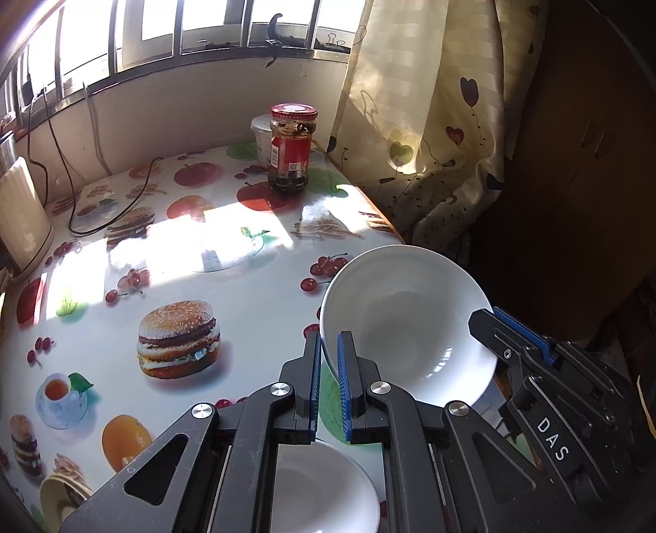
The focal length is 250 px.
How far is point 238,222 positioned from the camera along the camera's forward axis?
324mm

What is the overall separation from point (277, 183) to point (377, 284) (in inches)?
10.84

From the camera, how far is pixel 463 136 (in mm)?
467

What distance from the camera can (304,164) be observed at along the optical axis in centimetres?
35.3

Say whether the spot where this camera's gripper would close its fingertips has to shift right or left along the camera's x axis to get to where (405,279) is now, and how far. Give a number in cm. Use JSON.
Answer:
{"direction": "right", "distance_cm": 5.3}

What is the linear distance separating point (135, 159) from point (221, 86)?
242mm

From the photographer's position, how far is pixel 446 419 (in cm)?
6.0

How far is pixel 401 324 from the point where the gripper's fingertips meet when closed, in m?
0.061

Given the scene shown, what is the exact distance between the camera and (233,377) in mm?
204

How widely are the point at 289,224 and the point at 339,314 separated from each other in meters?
0.225

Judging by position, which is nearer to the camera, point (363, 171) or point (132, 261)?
point (132, 261)

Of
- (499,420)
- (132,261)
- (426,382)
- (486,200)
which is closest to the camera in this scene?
(426,382)

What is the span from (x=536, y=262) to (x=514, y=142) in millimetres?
416

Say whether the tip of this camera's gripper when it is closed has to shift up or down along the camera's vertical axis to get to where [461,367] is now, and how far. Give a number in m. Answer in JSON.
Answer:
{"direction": "down", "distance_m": 0.025}

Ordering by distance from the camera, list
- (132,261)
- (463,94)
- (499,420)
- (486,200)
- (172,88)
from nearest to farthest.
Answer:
(499,420)
(132,261)
(172,88)
(463,94)
(486,200)

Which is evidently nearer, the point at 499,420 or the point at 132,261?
the point at 499,420

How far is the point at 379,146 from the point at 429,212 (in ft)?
0.593

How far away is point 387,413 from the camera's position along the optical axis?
6.8 centimetres

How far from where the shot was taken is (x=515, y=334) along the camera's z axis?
108 millimetres

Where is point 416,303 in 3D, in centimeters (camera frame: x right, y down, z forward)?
(6.2, 1.9, 16.4)

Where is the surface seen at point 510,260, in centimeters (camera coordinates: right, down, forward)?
(63.6, -5.0, 70.2)

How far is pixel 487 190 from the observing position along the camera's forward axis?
1.484 feet

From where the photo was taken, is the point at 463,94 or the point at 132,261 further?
the point at 463,94

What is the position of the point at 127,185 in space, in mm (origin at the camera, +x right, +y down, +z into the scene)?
(-385, -173, 351)

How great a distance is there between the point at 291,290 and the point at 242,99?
43.7 centimetres

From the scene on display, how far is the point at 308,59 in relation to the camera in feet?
1.307

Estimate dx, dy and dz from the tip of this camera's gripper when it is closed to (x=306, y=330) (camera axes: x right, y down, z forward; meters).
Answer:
(-0.020, 0.020, 0.115)
